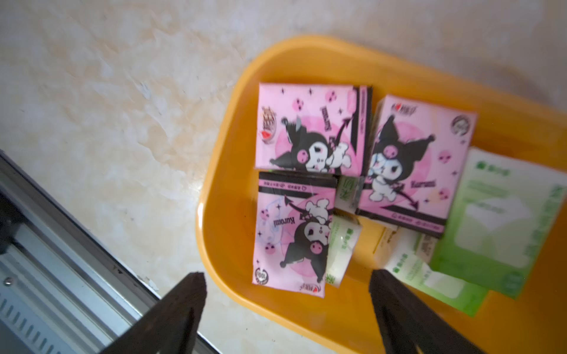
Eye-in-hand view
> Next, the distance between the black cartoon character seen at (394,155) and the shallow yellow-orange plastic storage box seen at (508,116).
I'd say 6.6 centimetres.
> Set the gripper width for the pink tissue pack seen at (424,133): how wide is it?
That'd be about 5.3 centimetres.
